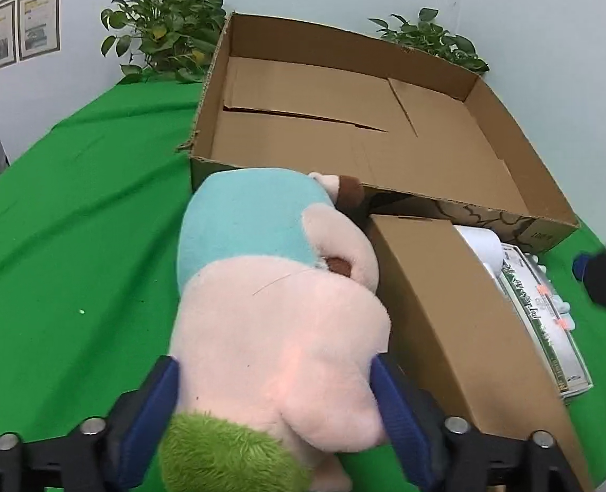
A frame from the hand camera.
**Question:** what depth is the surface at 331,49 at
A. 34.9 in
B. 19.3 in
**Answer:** B

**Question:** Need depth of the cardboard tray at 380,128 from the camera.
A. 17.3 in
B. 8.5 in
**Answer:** A

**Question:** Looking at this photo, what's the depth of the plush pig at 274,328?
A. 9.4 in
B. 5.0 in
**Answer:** B

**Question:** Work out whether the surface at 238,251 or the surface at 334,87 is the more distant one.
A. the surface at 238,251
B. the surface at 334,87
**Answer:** B

